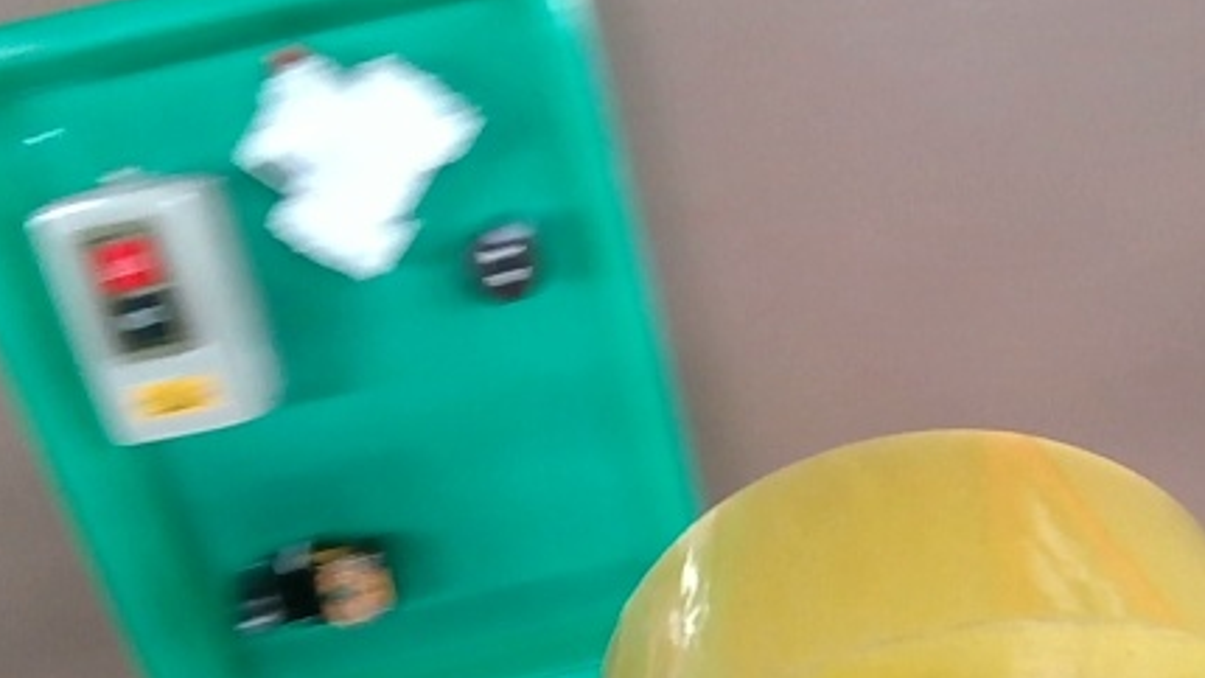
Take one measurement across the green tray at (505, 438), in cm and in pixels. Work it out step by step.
Physical span ≈ 26.2 cm
Opposite edges: (26, 417), (644, 281)
Apparent span = sqrt((644 - 26)^2 + (417 - 281)^2) = 633 px
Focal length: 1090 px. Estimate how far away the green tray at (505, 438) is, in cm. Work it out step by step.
Depth = focal length * physical span / apparent span = 1090 * 26.2 / 633 = 45.1 cm
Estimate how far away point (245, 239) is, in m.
0.455
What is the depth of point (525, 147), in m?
0.454
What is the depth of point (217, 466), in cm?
49.1
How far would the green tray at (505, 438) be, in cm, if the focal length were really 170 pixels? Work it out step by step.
Depth = focal length * physical span / apparent span = 170 * 26.2 / 633 = 7.0 cm
